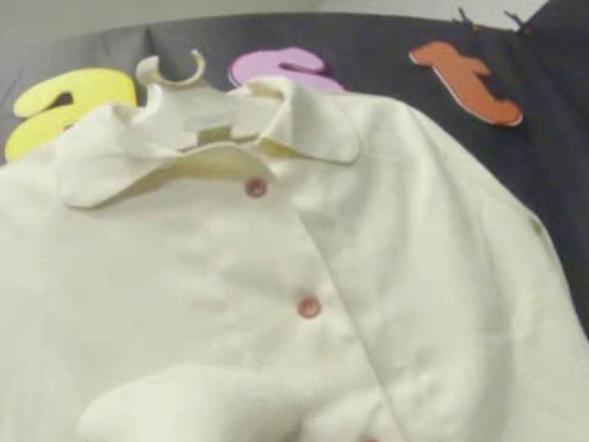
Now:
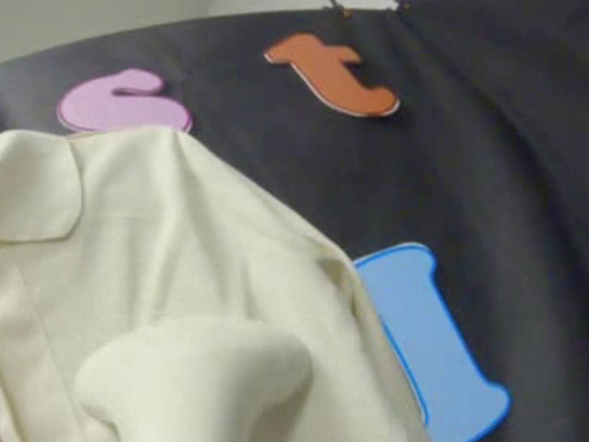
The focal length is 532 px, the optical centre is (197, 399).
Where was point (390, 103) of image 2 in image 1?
[515, 115]
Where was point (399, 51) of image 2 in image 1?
[522, 70]
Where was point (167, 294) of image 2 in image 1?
[428, 228]
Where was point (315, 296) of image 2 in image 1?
[531, 250]
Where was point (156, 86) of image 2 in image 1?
[319, 67]
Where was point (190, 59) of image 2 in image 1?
[346, 48]
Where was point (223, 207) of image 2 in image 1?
[459, 169]
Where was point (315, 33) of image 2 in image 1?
[451, 43]
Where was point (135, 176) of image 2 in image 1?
[390, 131]
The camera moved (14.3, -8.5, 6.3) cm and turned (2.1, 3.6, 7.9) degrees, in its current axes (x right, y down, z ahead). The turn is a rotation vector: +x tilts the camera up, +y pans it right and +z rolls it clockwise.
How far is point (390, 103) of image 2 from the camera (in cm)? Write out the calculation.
Match in image 1: (515, 115)
Lens distortion: too large to triangulate
Estimated depth ≈ 75.8 cm
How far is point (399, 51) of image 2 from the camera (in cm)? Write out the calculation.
Match in image 1: (522, 70)
Lens distortion: too large to triangulate
Estimated depth ≈ 80.3 cm
